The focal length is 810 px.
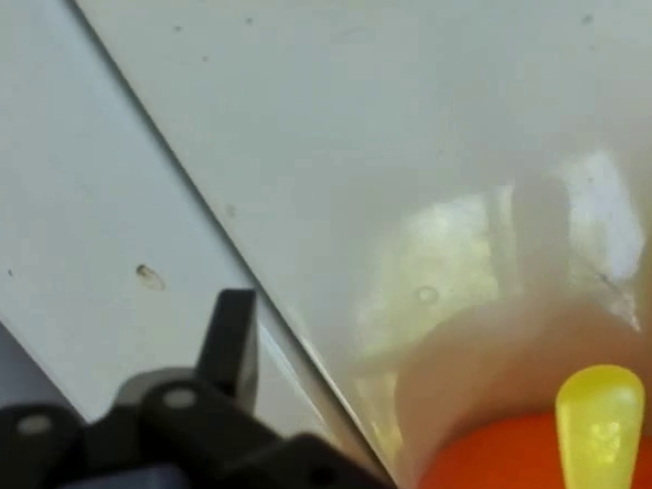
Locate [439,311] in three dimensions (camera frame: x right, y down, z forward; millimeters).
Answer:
(37, 22, 268)

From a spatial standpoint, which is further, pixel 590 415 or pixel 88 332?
pixel 88 332

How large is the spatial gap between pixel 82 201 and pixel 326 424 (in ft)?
0.39

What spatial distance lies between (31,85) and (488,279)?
152mm

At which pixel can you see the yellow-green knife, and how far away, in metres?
(600, 422), 0.212 metres

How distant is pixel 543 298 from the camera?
263mm

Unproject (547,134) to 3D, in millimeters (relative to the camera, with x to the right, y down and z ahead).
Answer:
(64, -32, 233)

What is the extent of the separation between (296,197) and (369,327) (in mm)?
54

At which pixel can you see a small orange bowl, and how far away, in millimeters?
[446,461], 284 millimeters

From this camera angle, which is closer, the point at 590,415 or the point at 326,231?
the point at 590,415

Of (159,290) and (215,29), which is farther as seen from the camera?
(159,290)

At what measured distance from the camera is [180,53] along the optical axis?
228 millimetres

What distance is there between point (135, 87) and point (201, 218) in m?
0.05

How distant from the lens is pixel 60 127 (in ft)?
0.80

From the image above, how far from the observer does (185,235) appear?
26.0 centimetres

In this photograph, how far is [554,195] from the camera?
0.798 ft

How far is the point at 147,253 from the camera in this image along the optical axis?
0.26m

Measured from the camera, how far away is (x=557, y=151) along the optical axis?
9.29 inches

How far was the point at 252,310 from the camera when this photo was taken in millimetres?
146
